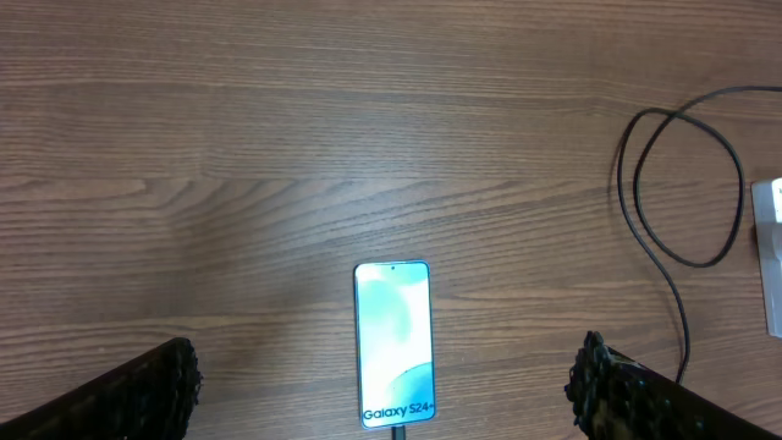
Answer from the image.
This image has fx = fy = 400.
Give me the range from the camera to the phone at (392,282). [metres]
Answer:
0.392
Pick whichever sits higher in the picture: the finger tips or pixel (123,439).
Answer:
the finger tips
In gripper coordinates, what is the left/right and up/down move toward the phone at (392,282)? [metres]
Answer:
0.001 to the right, 0.155 down
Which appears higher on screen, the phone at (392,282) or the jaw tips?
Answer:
the phone at (392,282)
